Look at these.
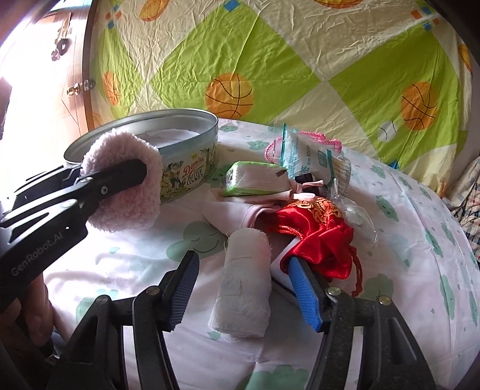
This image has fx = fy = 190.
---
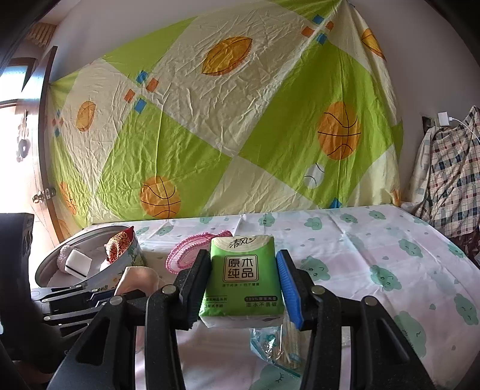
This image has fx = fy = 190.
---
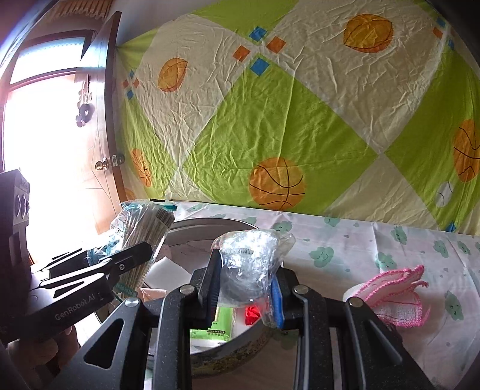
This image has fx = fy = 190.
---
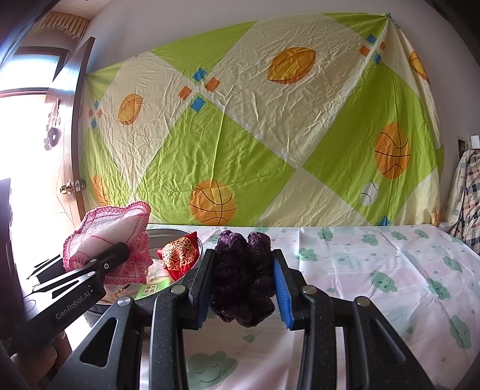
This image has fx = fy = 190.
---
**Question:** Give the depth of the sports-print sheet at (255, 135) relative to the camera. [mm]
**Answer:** 443

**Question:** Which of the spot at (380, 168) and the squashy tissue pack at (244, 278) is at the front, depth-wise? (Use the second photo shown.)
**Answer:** squashy tissue pack at (244, 278)

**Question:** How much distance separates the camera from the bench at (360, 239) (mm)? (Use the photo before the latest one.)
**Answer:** 315

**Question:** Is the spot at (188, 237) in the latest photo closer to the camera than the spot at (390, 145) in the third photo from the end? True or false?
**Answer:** true

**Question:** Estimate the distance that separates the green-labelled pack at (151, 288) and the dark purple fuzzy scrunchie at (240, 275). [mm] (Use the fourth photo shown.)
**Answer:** 190

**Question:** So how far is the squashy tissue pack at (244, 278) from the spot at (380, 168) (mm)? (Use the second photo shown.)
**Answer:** 508

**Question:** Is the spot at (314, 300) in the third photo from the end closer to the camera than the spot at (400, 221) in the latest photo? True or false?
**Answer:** true

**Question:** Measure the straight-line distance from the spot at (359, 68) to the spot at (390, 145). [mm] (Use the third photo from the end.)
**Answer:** 234

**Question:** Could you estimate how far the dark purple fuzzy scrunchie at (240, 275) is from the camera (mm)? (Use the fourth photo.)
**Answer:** 103

